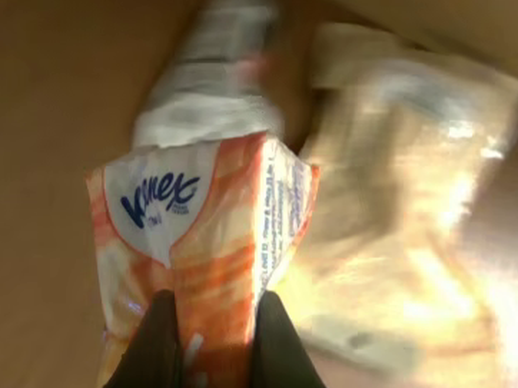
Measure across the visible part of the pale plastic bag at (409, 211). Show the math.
True size ≈ 21.2 cm
Edges: (384, 369), (435, 54)
Apparent size = √((435 - 384)² + (369 - 54)²) = 319 px
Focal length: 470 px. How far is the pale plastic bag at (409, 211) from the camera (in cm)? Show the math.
Distance = focal length · true size / apparent size = 470 · 21.2 / 319 = 31.2 cm
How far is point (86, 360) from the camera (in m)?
0.266
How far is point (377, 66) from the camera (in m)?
0.313
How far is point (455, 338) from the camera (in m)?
0.294
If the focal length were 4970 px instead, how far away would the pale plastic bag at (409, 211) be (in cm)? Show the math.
Distance = focal length · true size / apparent size = 4970 · 21.2 / 319 = 330.3 cm
